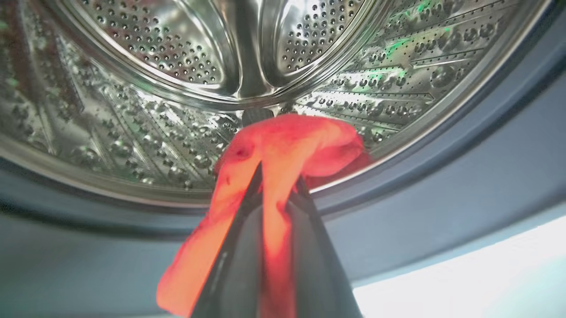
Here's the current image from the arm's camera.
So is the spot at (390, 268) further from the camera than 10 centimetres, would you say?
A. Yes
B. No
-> A. Yes
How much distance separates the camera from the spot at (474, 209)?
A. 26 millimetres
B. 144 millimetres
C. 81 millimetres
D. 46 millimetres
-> B. 144 millimetres
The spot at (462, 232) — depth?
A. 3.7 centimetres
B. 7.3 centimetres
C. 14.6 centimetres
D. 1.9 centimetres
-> C. 14.6 centimetres
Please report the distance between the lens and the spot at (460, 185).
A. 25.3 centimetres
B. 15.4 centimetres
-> B. 15.4 centimetres
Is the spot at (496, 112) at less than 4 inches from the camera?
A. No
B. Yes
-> A. No
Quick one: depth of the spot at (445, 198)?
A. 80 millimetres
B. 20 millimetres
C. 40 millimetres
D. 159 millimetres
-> D. 159 millimetres
